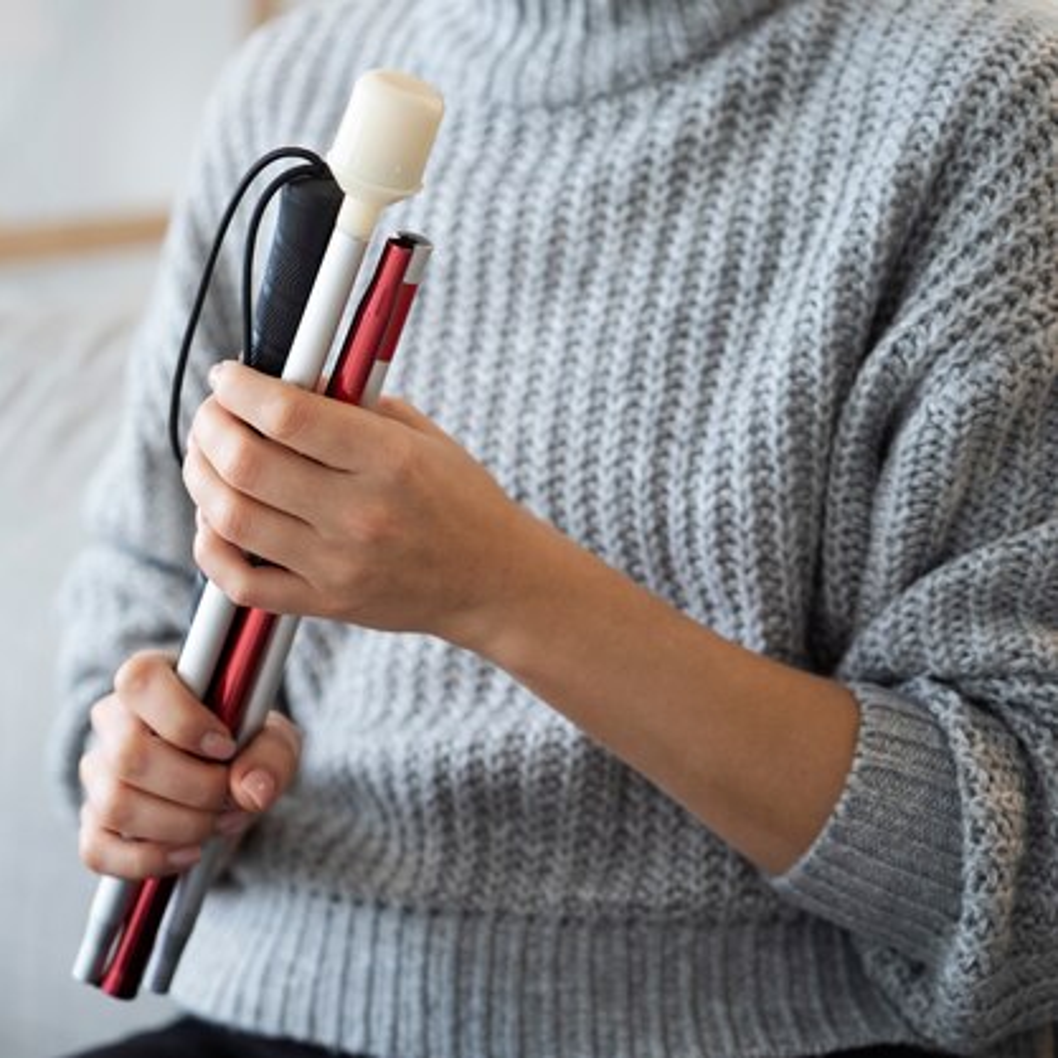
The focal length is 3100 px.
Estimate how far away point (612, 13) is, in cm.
94.7
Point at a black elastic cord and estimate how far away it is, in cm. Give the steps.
Pixel: (247, 272)
Edges: (171, 452), (285, 148)
Size in pixels = √((285 − 171)² + (452 − 148)²) = 325 px
Actual size ≈ 8.3 cm
Distance from the camera = focal length × actual size / size in pixels = 3100 × 8.3 / 325 = 79.2 cm
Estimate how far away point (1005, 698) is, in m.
0.889
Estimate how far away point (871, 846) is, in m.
0.886
